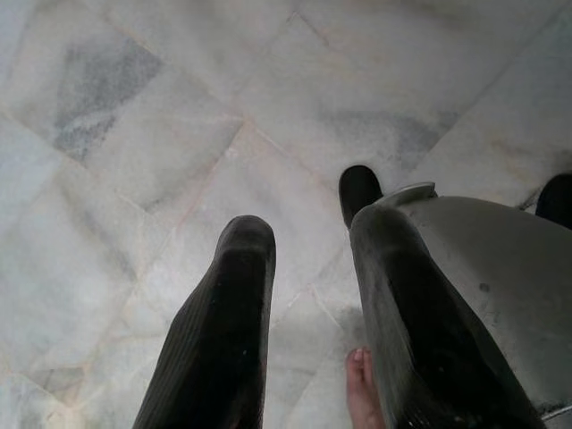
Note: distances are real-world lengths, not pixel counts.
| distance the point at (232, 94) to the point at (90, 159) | 28.9 centimetres |
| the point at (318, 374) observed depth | 67.1 centimetres |
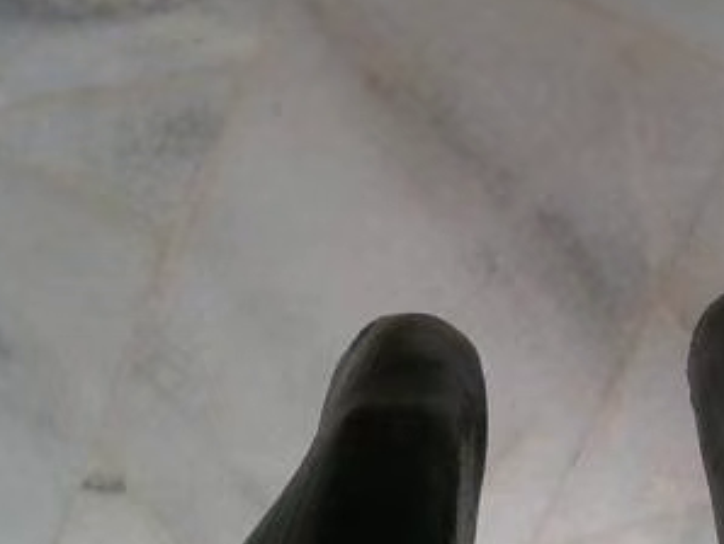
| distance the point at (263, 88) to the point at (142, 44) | 8.8 centimetres |
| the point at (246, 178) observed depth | 66.1 centimetres |
